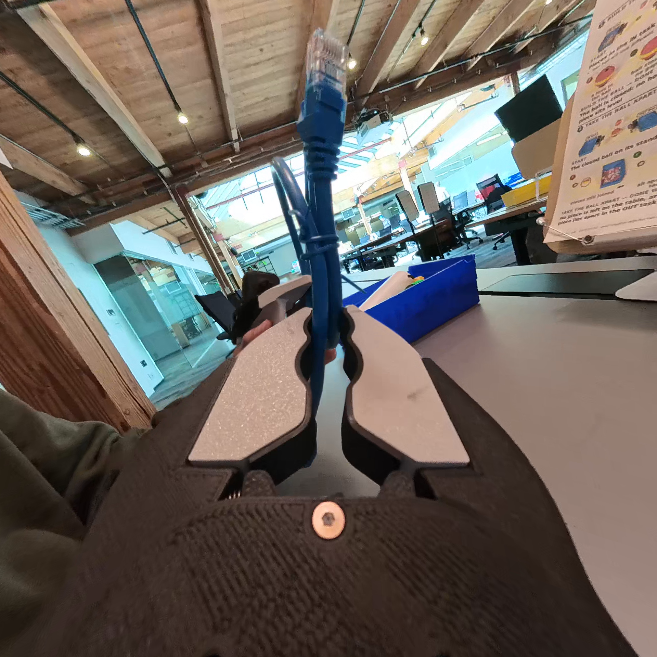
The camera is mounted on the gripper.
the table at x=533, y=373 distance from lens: 316 mm
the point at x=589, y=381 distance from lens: 274 mm
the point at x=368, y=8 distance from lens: 3431 mm
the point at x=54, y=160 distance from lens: 3607 mm
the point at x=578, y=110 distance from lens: 365 mm
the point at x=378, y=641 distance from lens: 38 mm
